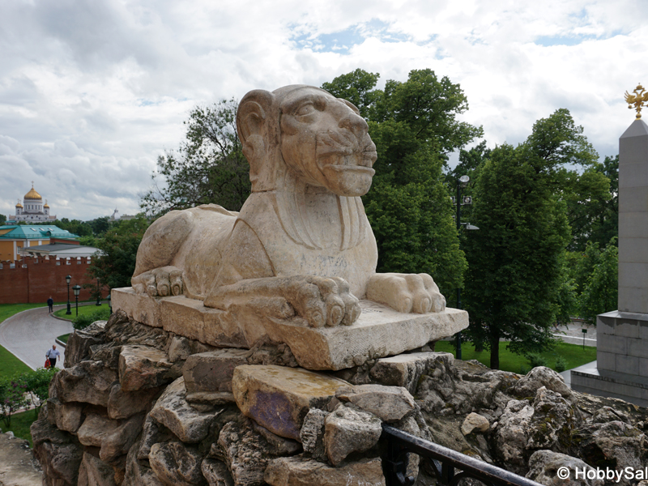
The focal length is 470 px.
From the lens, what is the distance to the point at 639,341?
1020cm

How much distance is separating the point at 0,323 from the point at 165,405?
91.7 feet

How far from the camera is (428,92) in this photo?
1521 cm

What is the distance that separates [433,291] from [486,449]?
117 cm

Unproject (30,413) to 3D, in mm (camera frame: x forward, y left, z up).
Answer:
(12451, 7687, -4465)

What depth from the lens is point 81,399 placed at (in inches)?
165

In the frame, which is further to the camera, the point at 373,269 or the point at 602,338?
the point at 602,338

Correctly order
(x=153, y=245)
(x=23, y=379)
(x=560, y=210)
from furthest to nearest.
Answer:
1. (x=560, y=210)
2. (x=23, y=379)
3. (x=153, y=245)

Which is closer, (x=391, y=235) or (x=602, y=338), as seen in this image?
(x=602, y=338)

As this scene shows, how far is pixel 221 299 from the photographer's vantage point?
3.41m

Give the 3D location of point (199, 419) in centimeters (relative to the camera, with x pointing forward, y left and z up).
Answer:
(289, 76, -108)

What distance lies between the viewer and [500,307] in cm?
1430

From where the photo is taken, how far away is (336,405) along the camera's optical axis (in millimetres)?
2351

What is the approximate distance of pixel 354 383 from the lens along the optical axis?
9.02 ft

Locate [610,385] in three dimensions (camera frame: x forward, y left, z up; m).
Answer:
(10.31, -6.39, -3.17)

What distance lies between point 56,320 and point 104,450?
87.4 feet

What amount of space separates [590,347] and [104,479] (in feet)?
70.3

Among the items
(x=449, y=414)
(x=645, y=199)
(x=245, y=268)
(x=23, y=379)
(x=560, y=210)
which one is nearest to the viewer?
(x=449, y=414)

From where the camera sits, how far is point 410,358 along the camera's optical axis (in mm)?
2951

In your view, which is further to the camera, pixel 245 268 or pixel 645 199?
pixel 645 199

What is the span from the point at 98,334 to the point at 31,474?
2273 millimetres

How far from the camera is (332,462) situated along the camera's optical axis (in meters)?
2.10

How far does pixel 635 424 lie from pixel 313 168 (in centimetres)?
249
